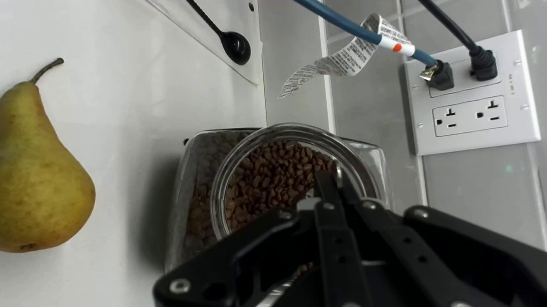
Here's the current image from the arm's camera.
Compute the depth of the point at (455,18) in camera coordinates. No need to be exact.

~36 centimeters

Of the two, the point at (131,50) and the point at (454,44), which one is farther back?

the point at (454,44)

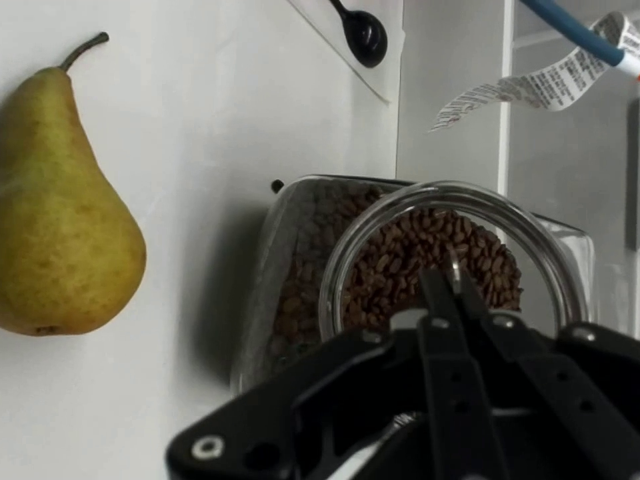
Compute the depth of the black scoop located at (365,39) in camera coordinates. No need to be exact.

~41 centimeters

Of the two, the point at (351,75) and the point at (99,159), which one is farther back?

the point at (351,75)

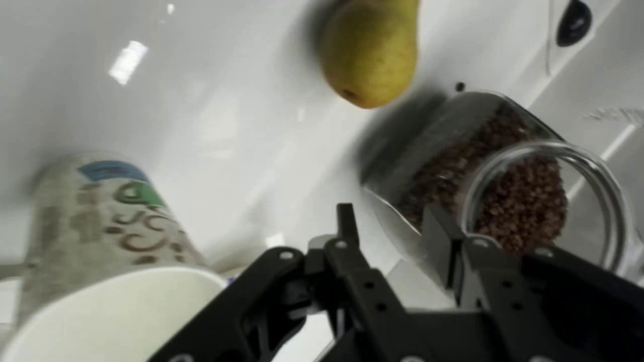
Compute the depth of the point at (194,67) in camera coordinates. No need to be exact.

~22 centimeters

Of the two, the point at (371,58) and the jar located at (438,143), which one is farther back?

the jar located at (438,143)

